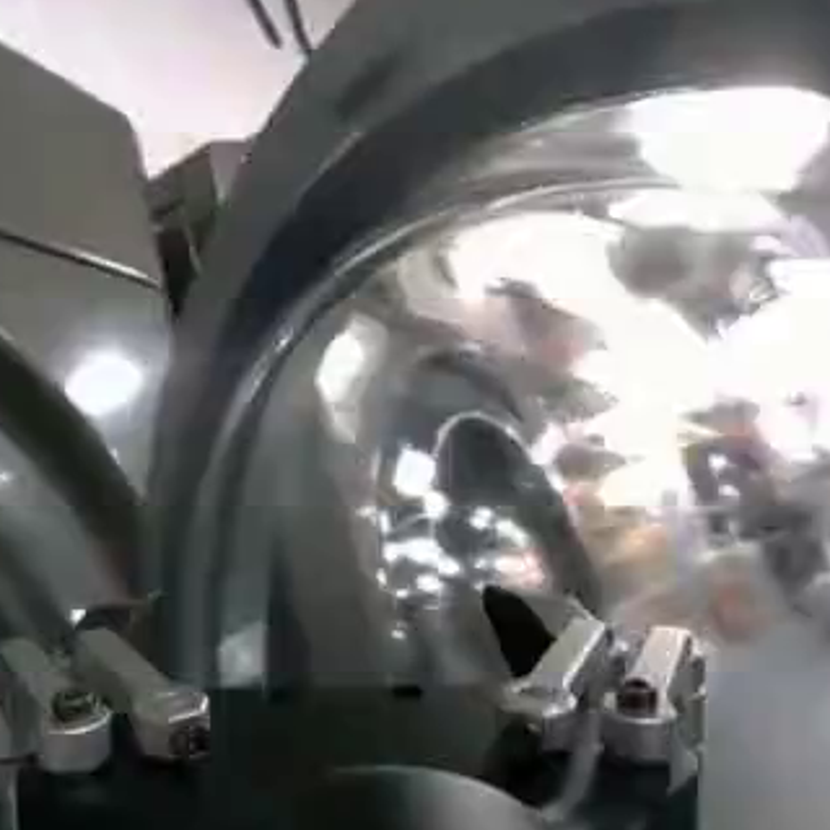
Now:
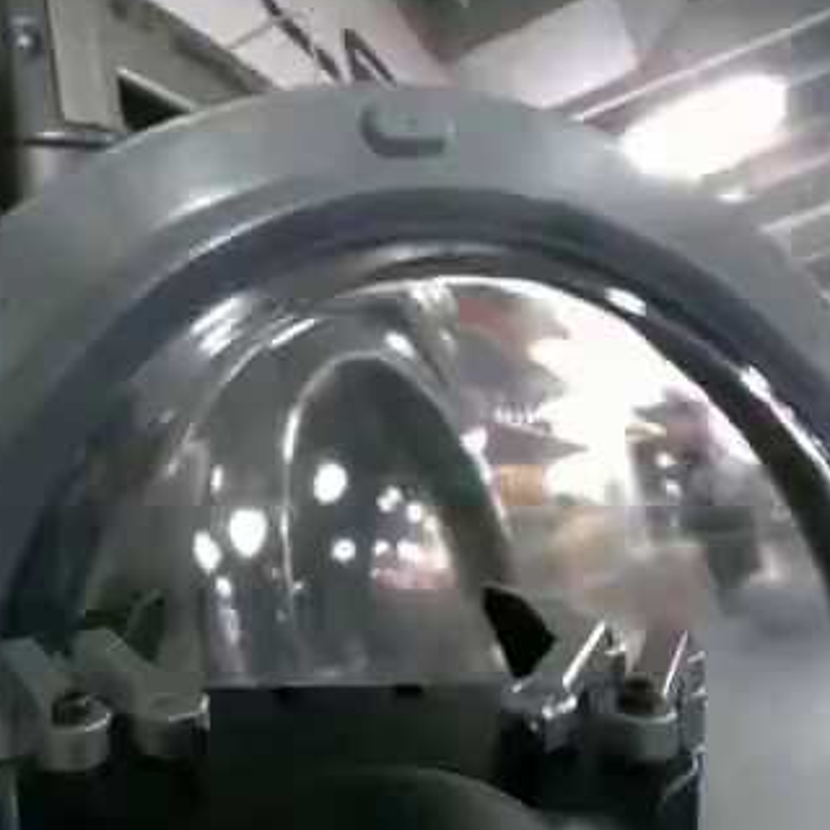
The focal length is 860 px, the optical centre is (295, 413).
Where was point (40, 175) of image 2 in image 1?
hidden
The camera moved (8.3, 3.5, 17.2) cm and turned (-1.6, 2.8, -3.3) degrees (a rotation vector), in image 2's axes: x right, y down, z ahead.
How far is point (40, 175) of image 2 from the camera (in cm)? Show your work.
Same point in image 1: hidden, so can't triangulate
Depth by eye ~ 49.1 cm
